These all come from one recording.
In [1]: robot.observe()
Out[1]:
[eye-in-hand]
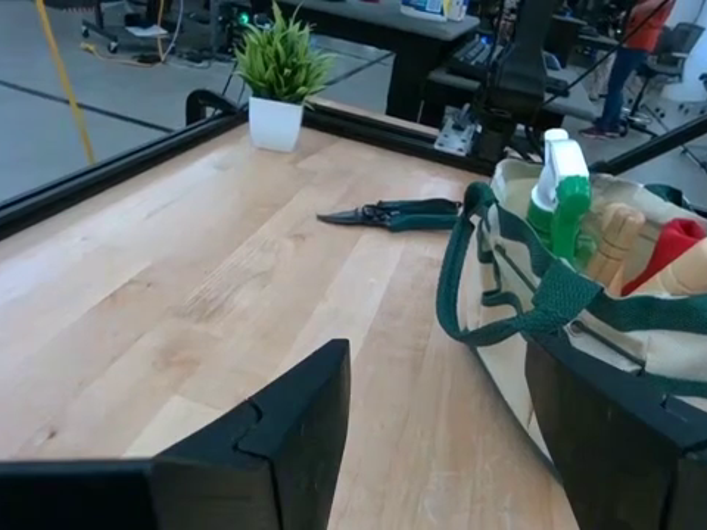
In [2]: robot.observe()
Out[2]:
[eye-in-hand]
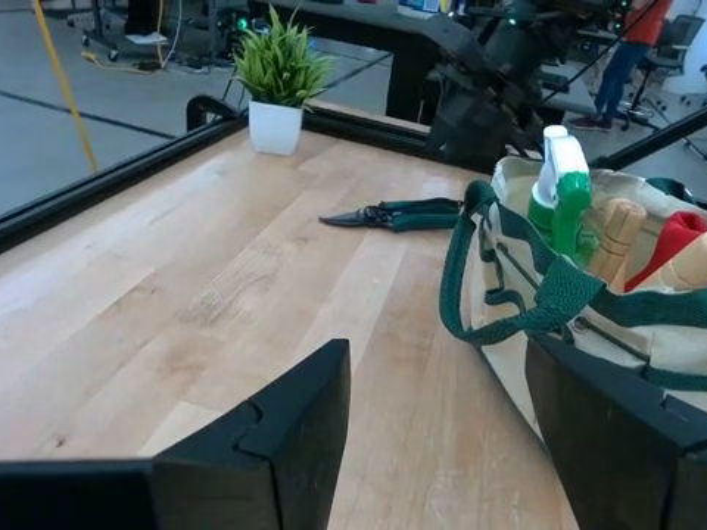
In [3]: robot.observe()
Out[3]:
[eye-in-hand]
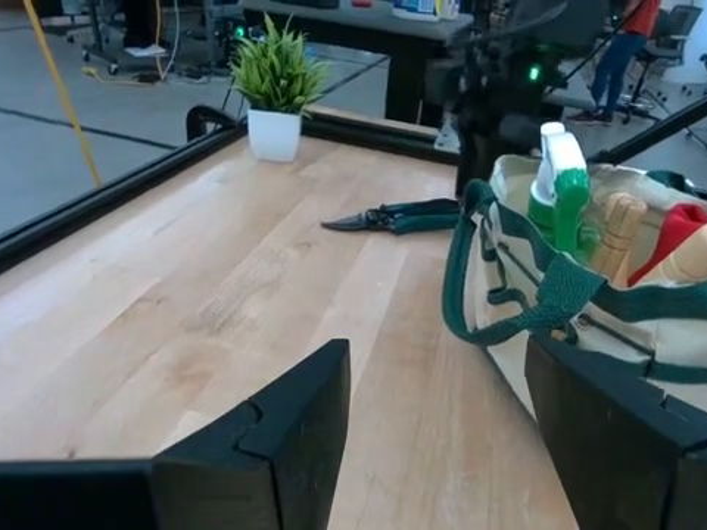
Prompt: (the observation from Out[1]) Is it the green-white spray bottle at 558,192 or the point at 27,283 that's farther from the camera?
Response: The point at 27,283.

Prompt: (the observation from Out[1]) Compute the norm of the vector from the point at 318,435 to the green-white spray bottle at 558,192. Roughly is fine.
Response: 19 cm.

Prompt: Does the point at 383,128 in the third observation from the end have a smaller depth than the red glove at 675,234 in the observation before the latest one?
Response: No.

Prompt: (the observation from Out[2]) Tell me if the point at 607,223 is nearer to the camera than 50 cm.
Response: Yes.

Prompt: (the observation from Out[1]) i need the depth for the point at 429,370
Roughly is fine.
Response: 35 cm.

